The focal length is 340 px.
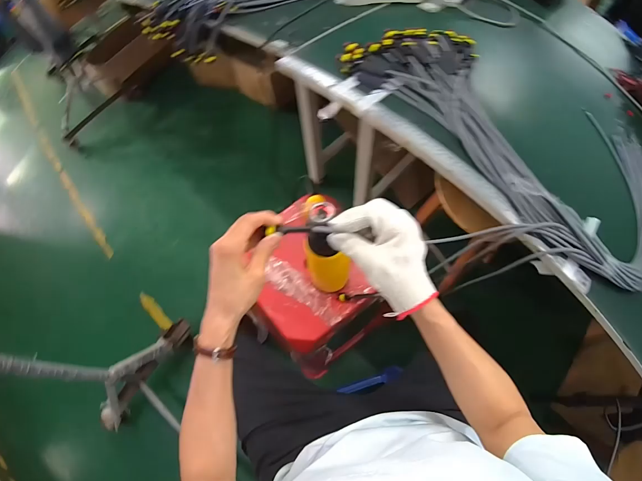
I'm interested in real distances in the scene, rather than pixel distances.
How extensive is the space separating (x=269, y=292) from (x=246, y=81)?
3.299ft

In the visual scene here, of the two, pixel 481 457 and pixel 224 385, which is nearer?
pixel 481 457

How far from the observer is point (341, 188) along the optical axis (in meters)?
1.389

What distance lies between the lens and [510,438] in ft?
0.918

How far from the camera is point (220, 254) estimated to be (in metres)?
0.353

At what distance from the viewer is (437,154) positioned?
0.464 m

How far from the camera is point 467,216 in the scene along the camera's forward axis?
28.50 inches

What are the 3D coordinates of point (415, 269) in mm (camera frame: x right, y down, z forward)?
(104, 30, 367)

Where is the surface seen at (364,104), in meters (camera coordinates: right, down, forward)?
(0.067, -0.213, 0.501)

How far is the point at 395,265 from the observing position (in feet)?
1.178

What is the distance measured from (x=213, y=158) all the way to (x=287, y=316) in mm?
878

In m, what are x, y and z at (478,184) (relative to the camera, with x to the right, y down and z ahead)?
(0.219, -0.084, 0.443)

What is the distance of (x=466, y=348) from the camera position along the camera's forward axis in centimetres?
35.1

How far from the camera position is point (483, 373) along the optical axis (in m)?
0.333

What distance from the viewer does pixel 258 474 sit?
0.467 meters

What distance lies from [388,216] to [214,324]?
22.2 cm

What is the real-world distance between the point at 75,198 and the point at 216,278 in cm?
136.1

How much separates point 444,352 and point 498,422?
112 millimetres

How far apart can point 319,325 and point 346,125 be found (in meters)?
0.770
